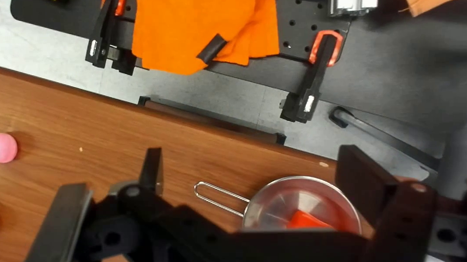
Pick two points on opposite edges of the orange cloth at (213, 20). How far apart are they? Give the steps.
True span ≈ 17.0 cm
Edges: (135, 20), (276, 20)
Apparent span = 276 - 135 = 141 px
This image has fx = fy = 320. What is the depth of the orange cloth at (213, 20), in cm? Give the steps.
Depth = focal length × true span / apparent span = 320 × 17.0 / 141 = 38.6 cm
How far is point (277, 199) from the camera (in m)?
0.407
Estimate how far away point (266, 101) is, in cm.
117.4
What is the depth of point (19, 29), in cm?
131.2
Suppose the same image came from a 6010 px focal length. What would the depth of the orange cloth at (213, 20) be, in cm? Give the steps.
Depth = focal length × true span / apparent span = 6010 × 17.0 / 141 = 724.6 cm
